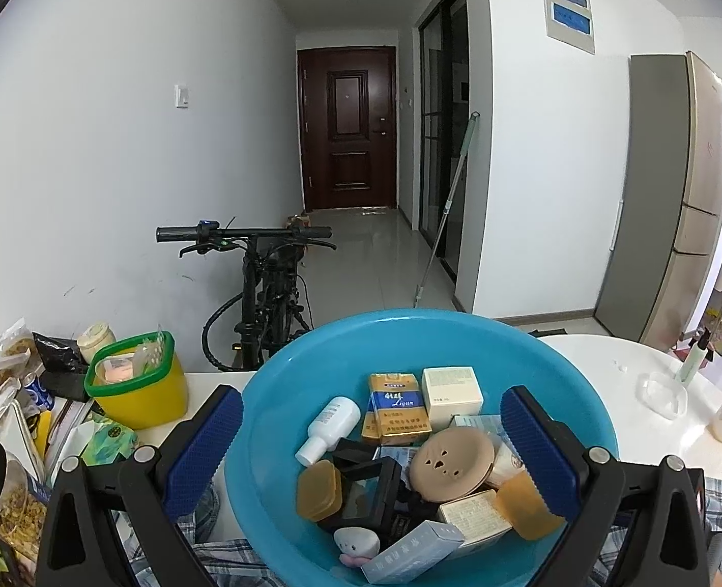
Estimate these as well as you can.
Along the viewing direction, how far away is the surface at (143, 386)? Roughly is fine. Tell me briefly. Close to 292 mm.
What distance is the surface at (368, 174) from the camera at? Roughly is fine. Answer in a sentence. Its depth is about 3912 mm.
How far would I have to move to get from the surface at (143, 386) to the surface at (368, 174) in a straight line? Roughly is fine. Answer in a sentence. I get 4000 mm.
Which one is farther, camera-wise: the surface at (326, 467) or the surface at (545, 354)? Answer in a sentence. That would be the surface at (545, 354).
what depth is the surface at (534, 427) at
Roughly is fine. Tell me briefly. Approximately 80 mm.
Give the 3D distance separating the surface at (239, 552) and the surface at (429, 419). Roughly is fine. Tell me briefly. About 232 mm.
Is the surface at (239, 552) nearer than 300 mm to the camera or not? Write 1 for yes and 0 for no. 1
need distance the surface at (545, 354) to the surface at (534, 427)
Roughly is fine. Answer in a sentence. It comes to 273 mm.
